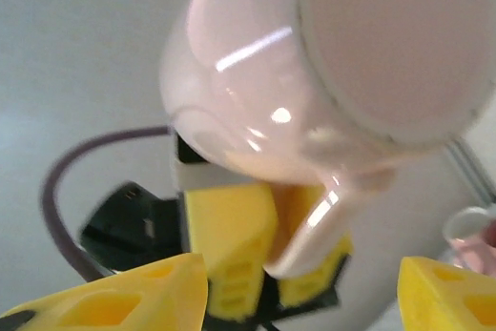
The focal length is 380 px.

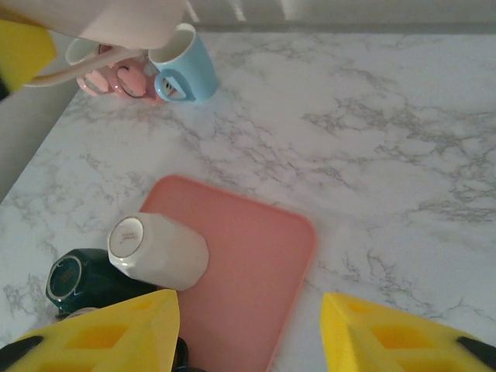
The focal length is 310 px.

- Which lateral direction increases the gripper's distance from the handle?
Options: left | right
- right
